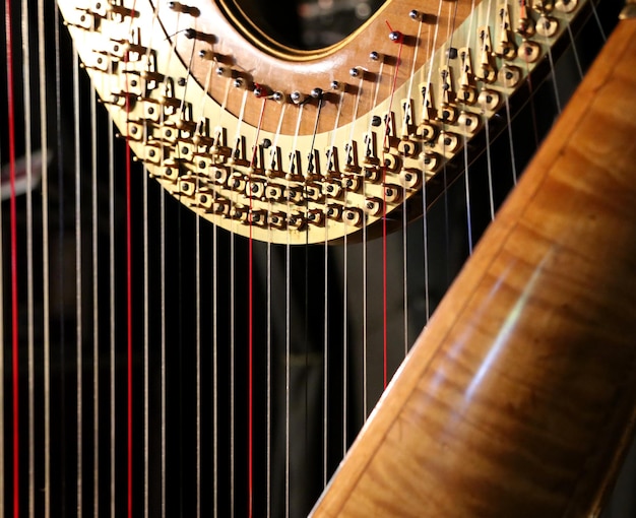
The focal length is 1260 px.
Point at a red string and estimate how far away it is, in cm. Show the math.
Location: (385, 234)
Endpoints: (385, 386), (388, 23)
Apparent size = sqrt((388 - 385)^2 + (386 - 23)^2) = 363 px
Actual size ≈ 27.0 cm
Depth = focal length * actual size / apparent size = 1260 * 27.0 / 363 = 93.7 cm
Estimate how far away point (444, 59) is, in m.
0.916
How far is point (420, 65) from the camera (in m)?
0.931
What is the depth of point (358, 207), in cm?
99.8
